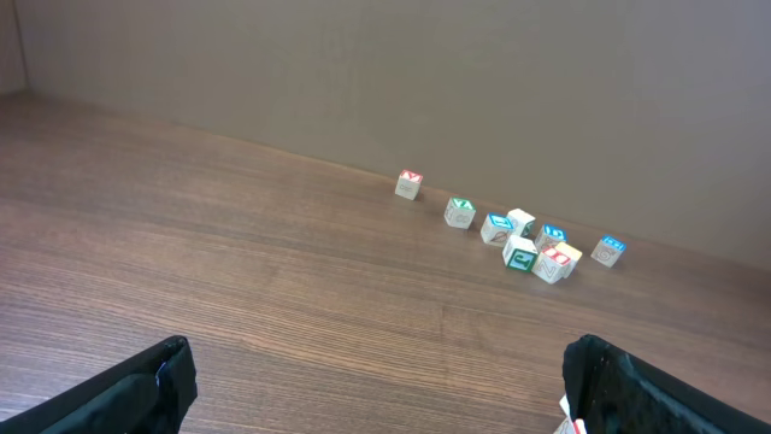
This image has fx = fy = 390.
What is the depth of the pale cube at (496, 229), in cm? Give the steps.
True size ~ 4.2 cm
Edges: (489, 244), (503, 216)
Size in the image = sqrt((503 - 489)**2 + (244 - 216)**2) = 31 px
Distance from the camera = focal length * true size / size in the image = 390 * 4.2 / 31 = 52.8 cm
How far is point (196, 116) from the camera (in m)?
0.595
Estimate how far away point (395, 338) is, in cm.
33.5
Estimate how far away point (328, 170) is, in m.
0.592
